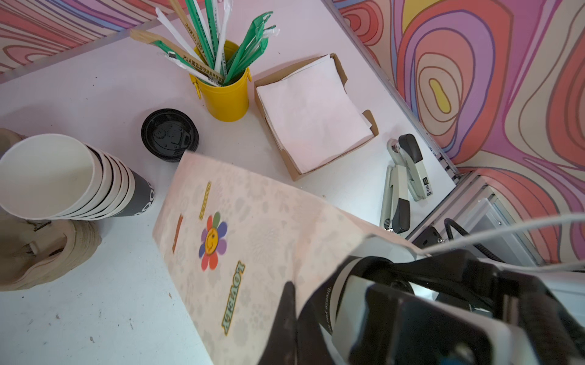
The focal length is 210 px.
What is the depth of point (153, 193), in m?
0.381
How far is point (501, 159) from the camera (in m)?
0.489
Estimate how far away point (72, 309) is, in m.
0.334
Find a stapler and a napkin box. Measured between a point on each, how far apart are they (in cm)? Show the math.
Stapler: at (407, 174), depth ≈ 49.1 cm
Napkin box: at (281, 74), depth ≈ 45.0 cm
Offset in the image plane ≈ 36.3 cm
Depth offset = 49.1 − 45.0 = 4.1 cm
Total distance = √(offset in the image plane² + depth offset²) = √(36.3² + 4.1²) = 36.5 cm
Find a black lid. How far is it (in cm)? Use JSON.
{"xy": [169, 131], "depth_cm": 39.5}
